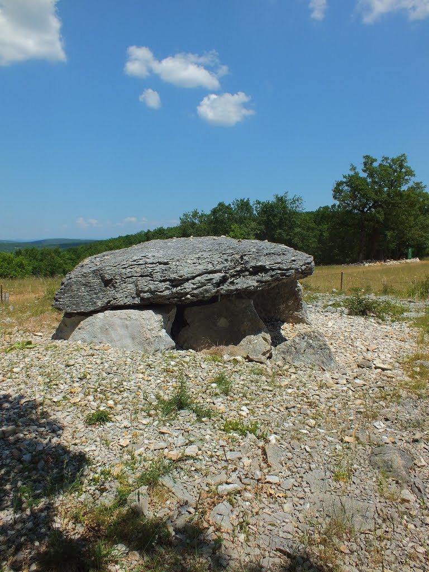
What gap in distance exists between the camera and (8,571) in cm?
349

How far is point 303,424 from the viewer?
648 centimetres

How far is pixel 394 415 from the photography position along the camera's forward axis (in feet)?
22.3

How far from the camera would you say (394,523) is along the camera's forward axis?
4383 millimetres

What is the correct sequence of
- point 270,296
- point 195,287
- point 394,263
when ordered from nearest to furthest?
point 195,287 → point 270,296 → point 394,263

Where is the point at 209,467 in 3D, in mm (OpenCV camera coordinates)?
(-77, 2631, 5191)

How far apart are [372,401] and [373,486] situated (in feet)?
8.85

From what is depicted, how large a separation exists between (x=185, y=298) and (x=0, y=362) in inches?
177

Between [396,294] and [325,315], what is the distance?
6634 mm

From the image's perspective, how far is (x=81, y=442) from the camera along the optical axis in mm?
5520

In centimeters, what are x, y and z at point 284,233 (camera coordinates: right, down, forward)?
(1028, -774, 5262)

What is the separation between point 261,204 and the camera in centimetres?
5569

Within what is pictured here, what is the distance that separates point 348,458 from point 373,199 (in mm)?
43227

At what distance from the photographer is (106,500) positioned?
14.8ft

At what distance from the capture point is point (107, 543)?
3.86m

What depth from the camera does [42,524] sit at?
13.3ft

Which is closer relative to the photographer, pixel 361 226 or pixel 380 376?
pixel 380 376

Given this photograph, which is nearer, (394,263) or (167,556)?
(167,556)

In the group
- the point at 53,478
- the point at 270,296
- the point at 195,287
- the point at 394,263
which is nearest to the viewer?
the point at 53,478

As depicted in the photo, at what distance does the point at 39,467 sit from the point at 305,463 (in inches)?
150

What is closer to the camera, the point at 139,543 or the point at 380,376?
the point at 139,543

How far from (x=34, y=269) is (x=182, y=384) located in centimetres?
6894

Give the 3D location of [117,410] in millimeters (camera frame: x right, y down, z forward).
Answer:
(-1728, 2227, 6398)
